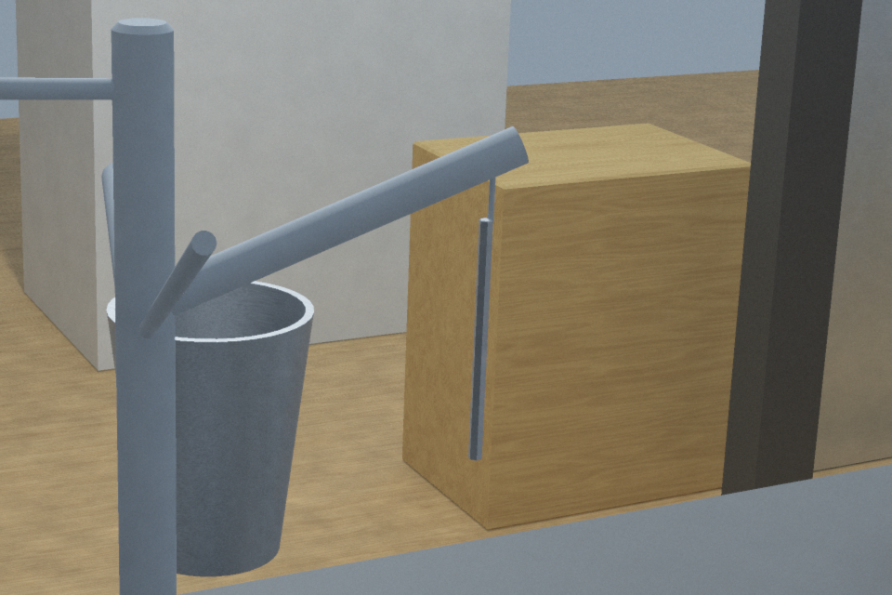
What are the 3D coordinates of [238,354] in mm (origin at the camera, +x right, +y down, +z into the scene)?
(-73, 20, 673)

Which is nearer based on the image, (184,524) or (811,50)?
(184,524)

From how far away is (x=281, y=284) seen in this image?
11.222 ft

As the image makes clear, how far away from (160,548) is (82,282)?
9.256ft

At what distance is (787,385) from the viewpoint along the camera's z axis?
2.621 m

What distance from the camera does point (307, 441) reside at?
304.8cm

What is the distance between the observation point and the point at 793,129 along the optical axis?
98.32 inches

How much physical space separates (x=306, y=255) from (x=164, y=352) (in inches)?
1.96

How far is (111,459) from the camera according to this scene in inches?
115.96

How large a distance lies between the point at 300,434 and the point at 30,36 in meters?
0.954

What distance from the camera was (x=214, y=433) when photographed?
68.4cm

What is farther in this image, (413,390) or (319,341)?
(319,341)

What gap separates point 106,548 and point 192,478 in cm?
201.3

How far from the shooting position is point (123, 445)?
0.563m

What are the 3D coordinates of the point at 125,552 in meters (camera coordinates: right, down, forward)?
(-0.096, 0.076, 0.573)

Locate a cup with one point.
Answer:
[235,424]

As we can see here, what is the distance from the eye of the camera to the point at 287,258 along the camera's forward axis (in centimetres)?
55.6

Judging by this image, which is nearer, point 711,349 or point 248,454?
point 248,454
